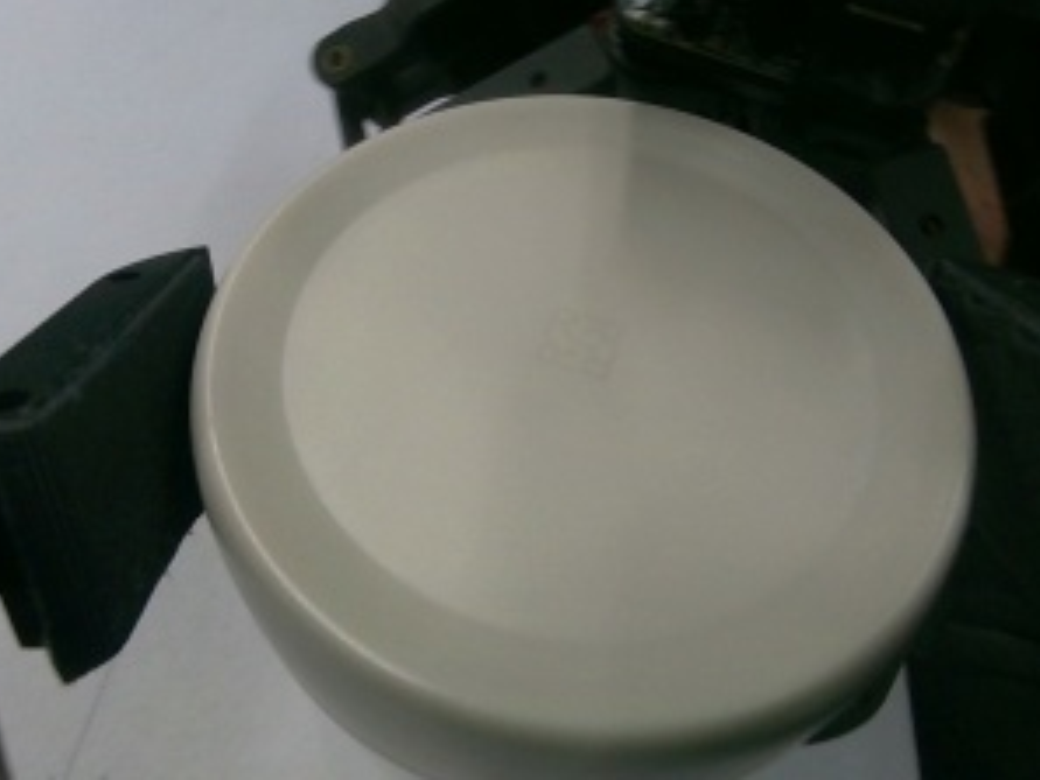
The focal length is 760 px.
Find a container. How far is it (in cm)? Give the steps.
Pixel: (583, 428)
Edges: (194, 437), (975, 437)
Size in pixels = 975 − 194 = 781 px
Physical size ≈ 8.0 cm
Depth = focal length × physical size ÷ size in pixels = 760 × 8.0 ÷ 781 = 7.8 cm
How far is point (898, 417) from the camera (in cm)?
7.9
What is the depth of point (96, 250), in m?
0.26
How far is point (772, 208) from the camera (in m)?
0.09
